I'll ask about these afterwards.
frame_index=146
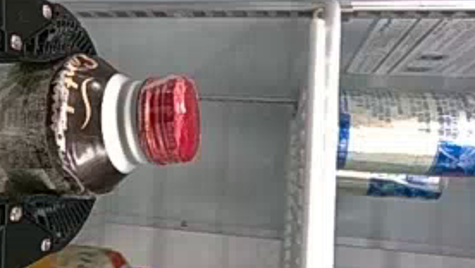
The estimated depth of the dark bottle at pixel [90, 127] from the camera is 12.7 centimetres.
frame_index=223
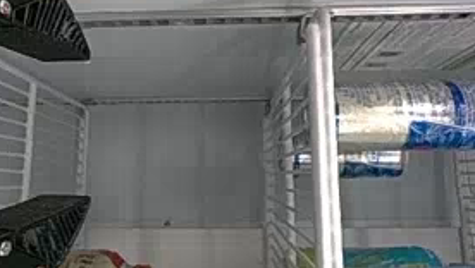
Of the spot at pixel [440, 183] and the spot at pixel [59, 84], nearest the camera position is the spot at pixel [59, 84].
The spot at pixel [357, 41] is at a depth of 34.0 centimetres.
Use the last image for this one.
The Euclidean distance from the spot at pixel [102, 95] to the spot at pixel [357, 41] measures 34.7 centimetres.
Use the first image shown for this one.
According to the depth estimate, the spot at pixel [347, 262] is 49.7 centimetres from the camera.
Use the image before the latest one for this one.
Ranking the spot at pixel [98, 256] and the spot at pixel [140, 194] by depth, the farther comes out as the spot at pixel [140, 194].
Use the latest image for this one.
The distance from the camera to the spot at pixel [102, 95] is 51.6 centimetres.
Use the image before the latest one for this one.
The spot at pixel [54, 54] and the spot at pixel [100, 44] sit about 19.4 centimetres from each other.
